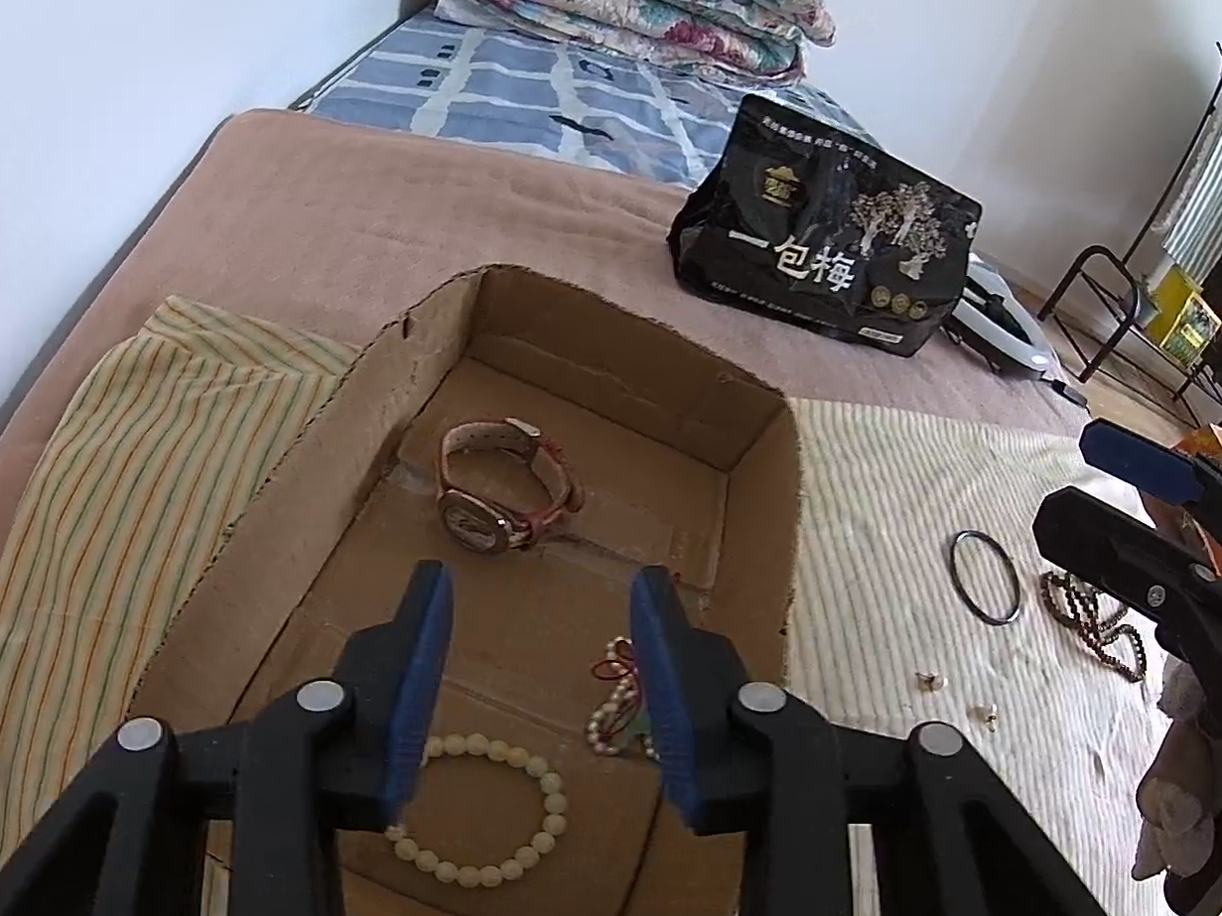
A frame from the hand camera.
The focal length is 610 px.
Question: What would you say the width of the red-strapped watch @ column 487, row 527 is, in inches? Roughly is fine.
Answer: Probably around 2 inches.

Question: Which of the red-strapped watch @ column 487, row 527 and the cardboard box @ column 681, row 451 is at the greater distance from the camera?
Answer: The cardboard box is more distant.

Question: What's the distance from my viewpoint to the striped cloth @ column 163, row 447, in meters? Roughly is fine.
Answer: 0.24 meters, roughly.

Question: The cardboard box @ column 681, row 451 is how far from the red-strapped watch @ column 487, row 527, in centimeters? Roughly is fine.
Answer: Estimated: 12 centimeters.

